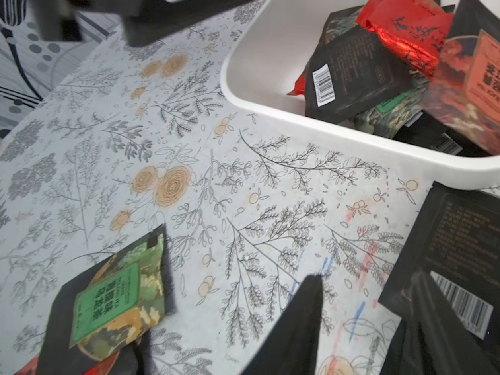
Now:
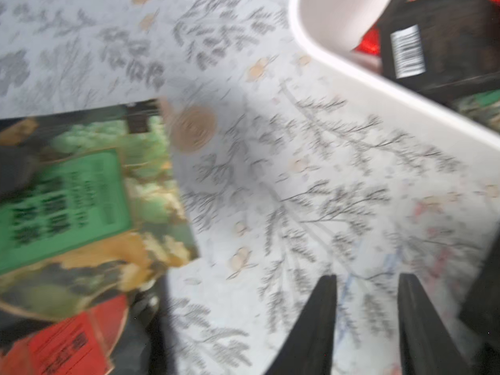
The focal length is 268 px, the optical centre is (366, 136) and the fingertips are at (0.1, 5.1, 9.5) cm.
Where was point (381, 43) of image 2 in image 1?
[306, 83]
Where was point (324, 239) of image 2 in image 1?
[272, 256]
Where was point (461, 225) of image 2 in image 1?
[386, 220]
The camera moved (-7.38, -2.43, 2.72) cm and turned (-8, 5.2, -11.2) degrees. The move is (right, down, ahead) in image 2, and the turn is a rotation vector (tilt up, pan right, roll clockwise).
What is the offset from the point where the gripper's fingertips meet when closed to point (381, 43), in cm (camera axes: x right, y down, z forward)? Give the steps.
Same point in image 1: (306, 83)
Lens distortion: small
Corrected for the turn = (306, 83) rotated by (8, -5.2, 11.2) degrees = (293, 27)
Parallax in x = 293 - 381 = -88 px
Pixels from centre = 293 - 366 = -73 px
Depth = (focal length * move right - pixels from centre * move ahead) / parallax = (268 * (-7.38) - (-73) * 2.72) / (-88) = (-1977.84 - (-198.56)) / (-88) = -1779.28 / (-88) = 20.2 cm
Right of the camera ≈ 1.1 cm
Down from the camera ≈ -6.5 cm
From the fingertips = (right, down, depth) - fingertips = (1.1, -6.5, 20.2) - (0.1, 5.1, 9.5) = (1.0, -11.6, 10.7) cm
Would the fingertips close on that exact spot? no
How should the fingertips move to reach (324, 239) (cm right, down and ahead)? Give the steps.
Same point in image 1: (272, 256)
Lens distortion: small
Corrected for the turn = (272, 256) rotated by (8, -5.2, 11.2) degrees = (231, 195)
Parallax in x = 231 - 324 = -93 px
Pixels from centre = 231 - 366 = -135 px
Depth = (focal length * move right - pixels from centre * move ahead) / parallax = (268 * (-7.38) - (-135) * 2.72) / (-93) = (-1977.84 - (-367.2)) / (-93) = -1610.64 / (-93) = 17.3 cm
Right of the camera ≈ -2.7 cm
Down from the camera ≈ 6.2 cm
From the fingertips = (right, down, depth) - fingertips = (-2.7, 6.2, 17.3) - (0.1, 5.1, 9.5) = (-2.8, 1.1, 7.8) cm
Would the fingertips close on that exact spot? no
